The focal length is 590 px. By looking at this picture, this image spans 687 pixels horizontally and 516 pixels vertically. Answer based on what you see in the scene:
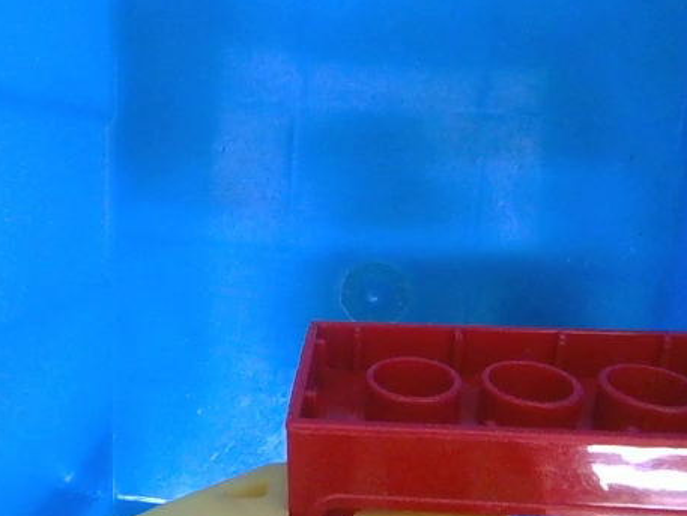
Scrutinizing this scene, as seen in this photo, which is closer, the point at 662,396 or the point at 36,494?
the point at 662,396

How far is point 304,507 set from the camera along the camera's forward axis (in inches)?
2.74

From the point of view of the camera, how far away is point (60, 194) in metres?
0.111

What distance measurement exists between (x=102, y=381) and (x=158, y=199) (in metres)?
0.045

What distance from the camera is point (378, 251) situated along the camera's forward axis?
135 millimetres

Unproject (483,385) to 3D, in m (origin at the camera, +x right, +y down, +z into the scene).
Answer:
(0.019, 0.017, 0.079)

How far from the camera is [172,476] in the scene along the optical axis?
14.5 centimetres

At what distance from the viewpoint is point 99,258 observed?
0.130m

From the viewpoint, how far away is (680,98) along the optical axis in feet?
0.420

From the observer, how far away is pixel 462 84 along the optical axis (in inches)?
5.02

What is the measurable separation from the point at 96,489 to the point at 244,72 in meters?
0.103

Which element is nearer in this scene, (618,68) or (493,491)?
(493,491)

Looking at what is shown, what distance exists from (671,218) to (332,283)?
0.075 meters

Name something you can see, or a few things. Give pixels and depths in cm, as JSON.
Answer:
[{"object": "red frame brick", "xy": [531, 440], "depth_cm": 6.6}]

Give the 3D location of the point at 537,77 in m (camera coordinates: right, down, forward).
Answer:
(0.040, -0.038, 0.126)

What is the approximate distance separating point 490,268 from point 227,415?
7.2 cm

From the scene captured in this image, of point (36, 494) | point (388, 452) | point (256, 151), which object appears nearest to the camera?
point (388, 452)

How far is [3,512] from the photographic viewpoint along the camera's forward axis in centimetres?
10.0
